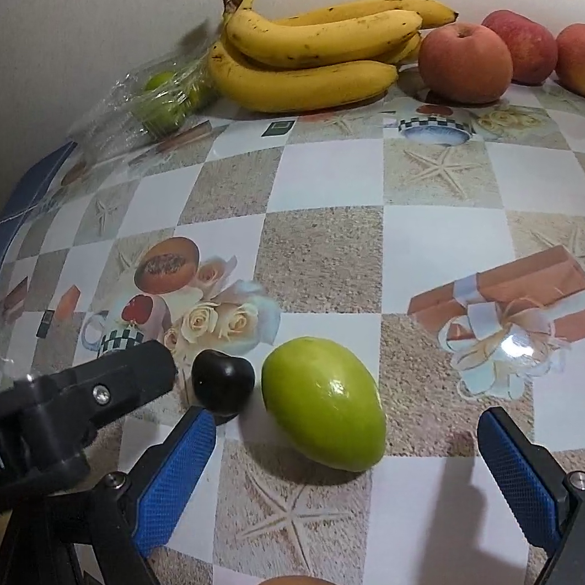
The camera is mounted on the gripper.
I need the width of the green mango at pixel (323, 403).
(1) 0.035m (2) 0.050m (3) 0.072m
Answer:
1
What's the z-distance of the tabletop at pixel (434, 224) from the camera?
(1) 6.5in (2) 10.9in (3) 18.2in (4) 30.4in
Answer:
1
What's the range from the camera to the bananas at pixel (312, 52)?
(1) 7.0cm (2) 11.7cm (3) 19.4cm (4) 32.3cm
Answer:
3
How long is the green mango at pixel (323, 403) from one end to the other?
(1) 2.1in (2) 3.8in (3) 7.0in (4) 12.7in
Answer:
1
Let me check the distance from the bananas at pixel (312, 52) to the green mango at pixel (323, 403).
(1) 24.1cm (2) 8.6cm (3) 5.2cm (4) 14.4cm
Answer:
1
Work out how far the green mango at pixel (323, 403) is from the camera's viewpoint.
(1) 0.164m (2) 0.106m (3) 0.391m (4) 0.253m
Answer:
2
